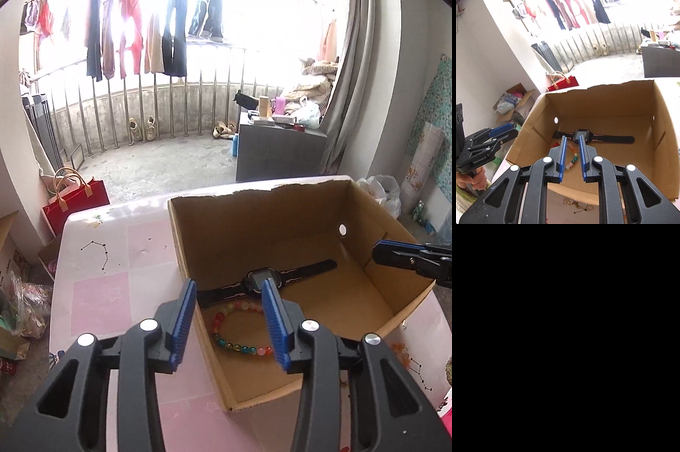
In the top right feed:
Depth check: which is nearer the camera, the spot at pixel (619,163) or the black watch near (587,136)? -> The spot at pixel (619,163)
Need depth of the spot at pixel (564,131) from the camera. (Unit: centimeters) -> 32.0 cm
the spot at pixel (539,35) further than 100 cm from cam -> Yep
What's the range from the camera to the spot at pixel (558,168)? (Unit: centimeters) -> 7.1 cm
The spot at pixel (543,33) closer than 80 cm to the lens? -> Nope
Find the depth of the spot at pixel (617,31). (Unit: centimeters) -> 136.3 cm
